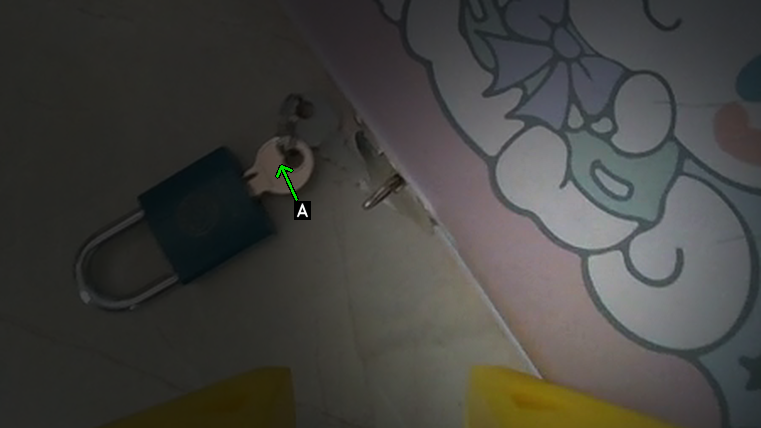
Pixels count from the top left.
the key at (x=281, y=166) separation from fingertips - 0.078 m
